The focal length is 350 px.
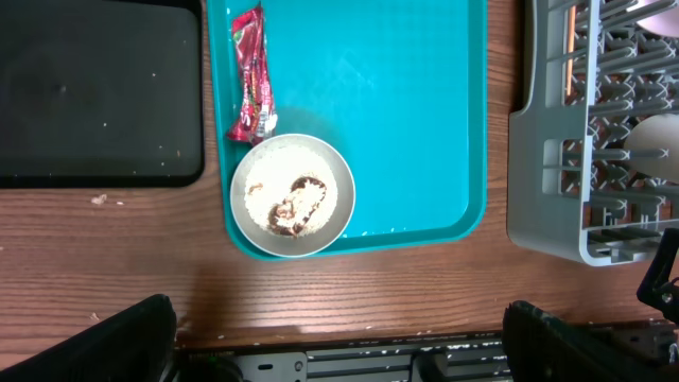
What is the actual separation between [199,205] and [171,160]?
0.173ft

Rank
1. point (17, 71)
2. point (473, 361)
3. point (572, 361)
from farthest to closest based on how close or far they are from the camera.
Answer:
point (473, 361) → point (17, 71) → point (572, 361)

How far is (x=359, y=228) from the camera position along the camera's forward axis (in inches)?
15.66

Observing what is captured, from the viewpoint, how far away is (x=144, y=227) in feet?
1.139

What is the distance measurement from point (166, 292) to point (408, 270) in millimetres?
273

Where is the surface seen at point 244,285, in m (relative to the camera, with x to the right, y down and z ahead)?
(-0.105, 0.102, 0.376)

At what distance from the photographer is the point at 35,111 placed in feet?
1.038

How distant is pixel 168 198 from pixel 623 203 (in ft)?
1.564

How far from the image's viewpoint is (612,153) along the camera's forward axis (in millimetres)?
365

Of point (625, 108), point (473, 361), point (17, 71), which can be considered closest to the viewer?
point (17, 71)

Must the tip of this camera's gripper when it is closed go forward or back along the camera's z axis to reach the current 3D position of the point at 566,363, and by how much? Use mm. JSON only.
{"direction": "back", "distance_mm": 25}

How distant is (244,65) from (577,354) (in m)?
0.335

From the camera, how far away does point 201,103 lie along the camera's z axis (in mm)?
346

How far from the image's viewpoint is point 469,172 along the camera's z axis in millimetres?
421

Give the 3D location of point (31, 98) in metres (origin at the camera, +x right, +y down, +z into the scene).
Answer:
(-0.285, -0.087, 0.314)

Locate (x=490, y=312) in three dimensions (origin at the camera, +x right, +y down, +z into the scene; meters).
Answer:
(0.197, 0.158, 0.451)

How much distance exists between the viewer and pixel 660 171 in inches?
14.41

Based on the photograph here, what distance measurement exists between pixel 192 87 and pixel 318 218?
18.3 centimetres

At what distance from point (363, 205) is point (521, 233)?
20.4 cm

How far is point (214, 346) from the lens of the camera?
1.229 ft

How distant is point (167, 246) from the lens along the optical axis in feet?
1.162

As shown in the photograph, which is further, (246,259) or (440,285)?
(440,285)

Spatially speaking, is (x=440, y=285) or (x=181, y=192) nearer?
(x=181, y=192)

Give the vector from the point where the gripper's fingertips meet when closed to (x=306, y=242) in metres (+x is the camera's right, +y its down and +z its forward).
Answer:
(-0.034, 0.018, 0.259)

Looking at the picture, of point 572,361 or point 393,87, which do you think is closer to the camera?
point 572,361

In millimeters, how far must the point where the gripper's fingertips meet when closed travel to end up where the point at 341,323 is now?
333

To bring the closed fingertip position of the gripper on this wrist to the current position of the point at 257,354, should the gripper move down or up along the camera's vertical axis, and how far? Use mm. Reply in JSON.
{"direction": "down", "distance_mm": 139}
